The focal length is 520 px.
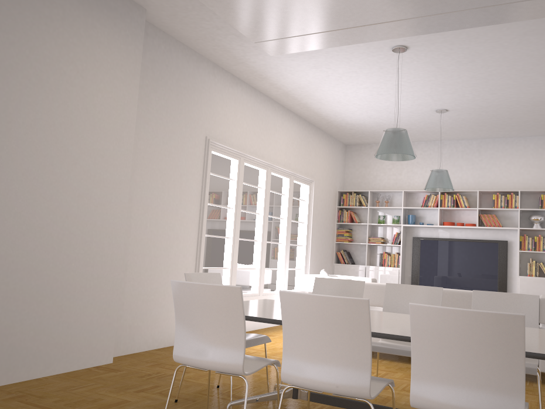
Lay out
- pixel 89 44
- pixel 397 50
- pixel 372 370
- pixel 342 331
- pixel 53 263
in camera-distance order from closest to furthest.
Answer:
1. pixel 342 331
2. pixel 53 263
3. pixel 89 44
4. pixel 372 370
5. pixel 397 50

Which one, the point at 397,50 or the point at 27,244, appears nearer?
the point at 27,244

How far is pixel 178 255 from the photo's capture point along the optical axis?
239 inches

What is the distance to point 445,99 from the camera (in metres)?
7.48

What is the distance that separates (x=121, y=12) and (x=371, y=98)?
3.97m

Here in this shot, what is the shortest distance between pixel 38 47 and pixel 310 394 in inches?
134

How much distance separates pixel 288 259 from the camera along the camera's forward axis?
28.1 feet

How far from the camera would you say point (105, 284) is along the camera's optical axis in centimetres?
484

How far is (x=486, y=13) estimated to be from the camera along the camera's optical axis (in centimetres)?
452

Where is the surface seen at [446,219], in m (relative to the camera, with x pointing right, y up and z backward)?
(3.26, -0.28, -9.67)

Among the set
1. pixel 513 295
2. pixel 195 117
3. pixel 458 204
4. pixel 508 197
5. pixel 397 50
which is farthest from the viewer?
pixel 458 204

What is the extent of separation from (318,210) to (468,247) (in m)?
2.79

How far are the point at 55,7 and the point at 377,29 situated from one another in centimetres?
288

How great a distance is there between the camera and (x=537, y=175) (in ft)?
29.9

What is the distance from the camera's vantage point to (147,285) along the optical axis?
5.60 meters

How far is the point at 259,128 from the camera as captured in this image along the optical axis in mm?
7693

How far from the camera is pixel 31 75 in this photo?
13.6 feet

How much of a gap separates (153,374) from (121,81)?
2728 millimetres

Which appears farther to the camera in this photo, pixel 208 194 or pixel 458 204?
pixel 458 204

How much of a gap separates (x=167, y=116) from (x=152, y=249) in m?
1.51

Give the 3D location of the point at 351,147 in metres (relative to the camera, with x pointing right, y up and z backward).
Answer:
(1.65, 1.20, -10.84)

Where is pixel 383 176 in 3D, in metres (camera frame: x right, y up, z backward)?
(2.24, 0.57, -10.44)

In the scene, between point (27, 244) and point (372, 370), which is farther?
point (372, 370)
